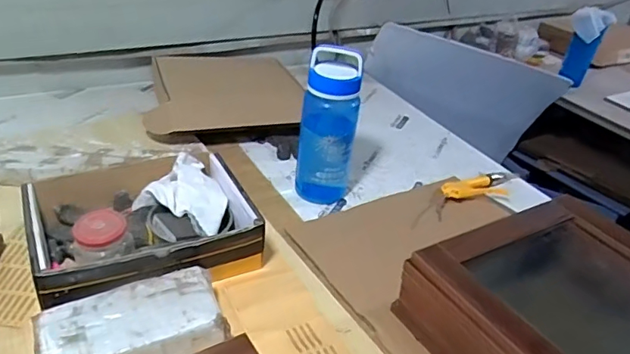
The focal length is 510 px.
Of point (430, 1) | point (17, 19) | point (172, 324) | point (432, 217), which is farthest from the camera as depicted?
point (430, 1)

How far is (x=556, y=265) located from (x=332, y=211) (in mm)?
400

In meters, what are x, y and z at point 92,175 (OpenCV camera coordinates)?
(-0.364, -0.002, 0.835)

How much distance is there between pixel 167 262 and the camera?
0.685 meters

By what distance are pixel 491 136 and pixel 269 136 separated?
99.2 centimetres

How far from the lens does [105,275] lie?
2.165 feet

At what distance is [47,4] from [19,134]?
13.13 inches

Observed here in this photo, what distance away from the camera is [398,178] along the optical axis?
1.125 metres

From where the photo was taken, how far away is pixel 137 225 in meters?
0.802

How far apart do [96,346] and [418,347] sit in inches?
16.42

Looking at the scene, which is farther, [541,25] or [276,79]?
[541,25]

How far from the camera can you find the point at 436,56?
5.255 feet

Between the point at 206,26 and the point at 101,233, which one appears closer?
the point at 101,233

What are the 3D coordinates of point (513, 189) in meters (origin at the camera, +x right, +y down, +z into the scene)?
(0.454, 0.029, 1.170)

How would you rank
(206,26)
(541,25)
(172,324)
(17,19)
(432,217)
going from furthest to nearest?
(541,25)
(206,26)
(17,19)
(432,217)
(172,324)

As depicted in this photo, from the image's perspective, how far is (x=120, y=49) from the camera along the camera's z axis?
1.327 m

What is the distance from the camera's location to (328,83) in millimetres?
894

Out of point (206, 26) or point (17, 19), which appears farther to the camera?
point (206, 26)

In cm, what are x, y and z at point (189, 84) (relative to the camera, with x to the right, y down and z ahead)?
(-32.6, -24.1, 132.5)

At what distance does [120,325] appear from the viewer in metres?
0.607

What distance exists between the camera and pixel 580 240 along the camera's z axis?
0.812 m

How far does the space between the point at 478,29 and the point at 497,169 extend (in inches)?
41.14

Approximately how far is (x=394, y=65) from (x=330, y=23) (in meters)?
0.247
